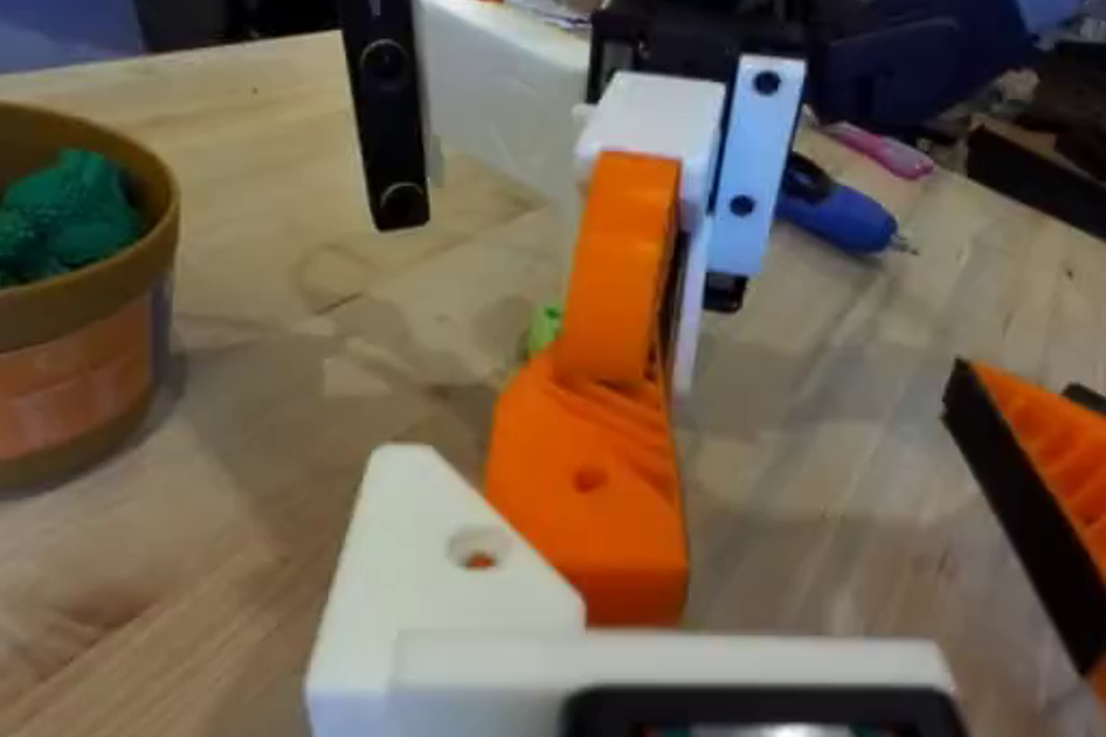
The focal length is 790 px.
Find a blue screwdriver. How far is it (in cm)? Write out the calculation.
Pixel: (826, 208)
Opposite edges: (830, 244), (858, 192)
Size in the image = sqrt((858 - 830)^2 + (244 - 192)^2) = 59 px
True size: about 4.6 cm
Depth = focal length * true size / size in the image = 790 * 4.6 / 59 = 61.6 cm
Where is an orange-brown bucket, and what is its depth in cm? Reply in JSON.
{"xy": [29, 359], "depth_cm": 25.2}
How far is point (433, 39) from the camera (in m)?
0.299
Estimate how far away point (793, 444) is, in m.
0.441
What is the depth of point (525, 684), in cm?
8.3
